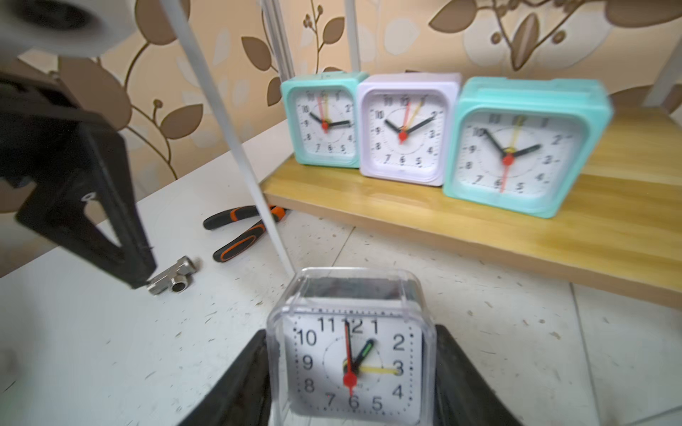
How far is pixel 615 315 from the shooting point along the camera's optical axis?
0.243 meters

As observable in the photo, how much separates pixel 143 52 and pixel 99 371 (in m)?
0.530

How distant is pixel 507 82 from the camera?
0.400 feet

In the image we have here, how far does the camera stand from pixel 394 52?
53.1 centimetres

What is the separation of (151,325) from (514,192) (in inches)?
15.68

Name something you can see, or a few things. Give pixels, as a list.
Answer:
- clear square alarm clock [352, 354]

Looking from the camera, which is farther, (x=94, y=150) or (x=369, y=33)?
(x=369, y=33)

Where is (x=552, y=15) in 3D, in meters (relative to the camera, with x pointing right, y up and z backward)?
(0.316, 0.277, -0.366)

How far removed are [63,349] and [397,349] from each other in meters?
0.427

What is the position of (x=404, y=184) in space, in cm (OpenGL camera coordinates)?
(4.2, 1.6, -17.3)

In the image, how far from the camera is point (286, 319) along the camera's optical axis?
76 millimetres

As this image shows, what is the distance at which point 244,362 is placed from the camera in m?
0.067

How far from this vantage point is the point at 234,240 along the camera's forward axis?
0.351 m

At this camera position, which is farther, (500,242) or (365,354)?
(500,242)

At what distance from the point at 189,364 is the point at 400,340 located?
0.940ft

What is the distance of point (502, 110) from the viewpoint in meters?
0.114

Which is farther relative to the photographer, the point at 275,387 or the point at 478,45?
the point at 478,45

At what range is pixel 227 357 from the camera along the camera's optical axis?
0.256 metres
